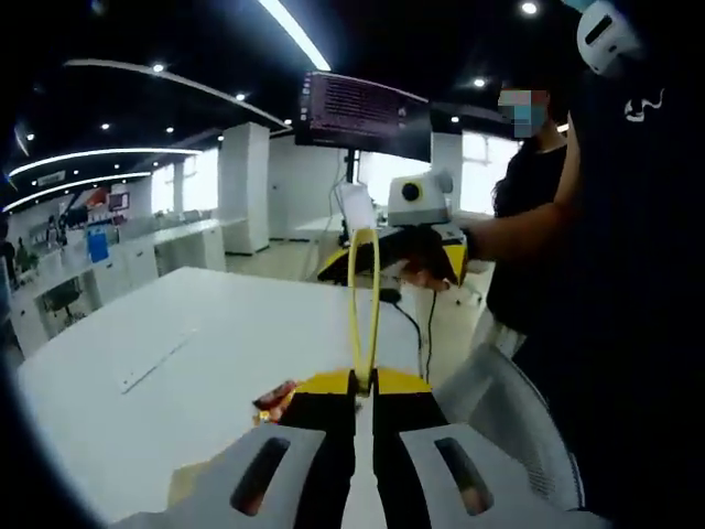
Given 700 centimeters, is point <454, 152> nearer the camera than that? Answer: Yes
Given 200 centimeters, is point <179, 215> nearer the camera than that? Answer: No
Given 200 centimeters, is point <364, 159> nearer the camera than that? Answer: No
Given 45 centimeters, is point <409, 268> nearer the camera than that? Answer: Yes
